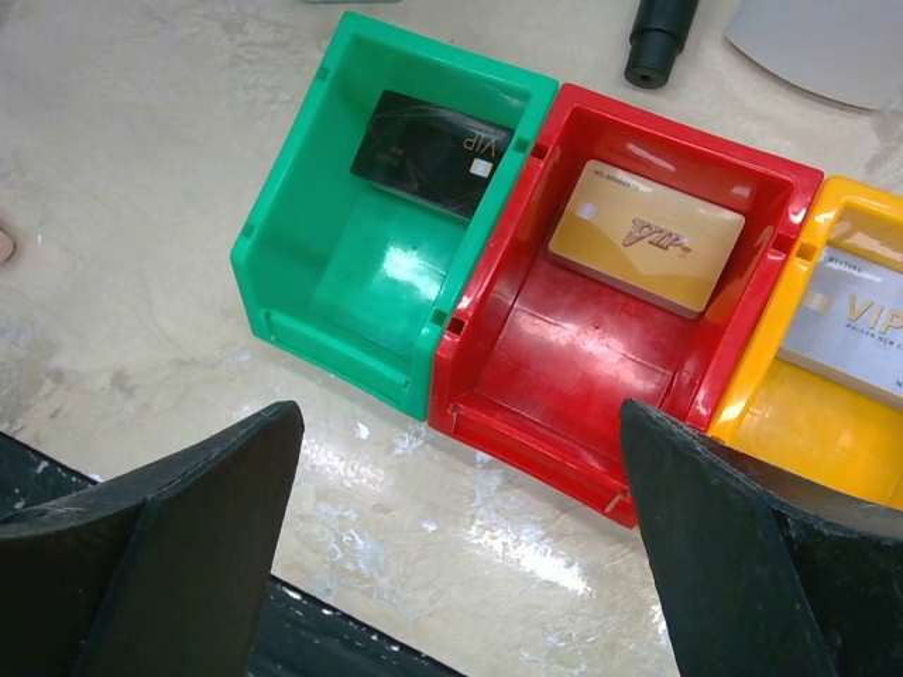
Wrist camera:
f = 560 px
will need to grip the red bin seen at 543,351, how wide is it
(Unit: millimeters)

118 millimeters

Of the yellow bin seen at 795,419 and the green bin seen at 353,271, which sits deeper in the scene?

the green bin

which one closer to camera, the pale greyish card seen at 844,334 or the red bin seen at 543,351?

the pale greyish card

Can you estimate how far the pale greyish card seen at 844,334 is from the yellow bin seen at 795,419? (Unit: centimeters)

5.3 centimeters

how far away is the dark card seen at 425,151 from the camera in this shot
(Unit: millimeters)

316 millimeters

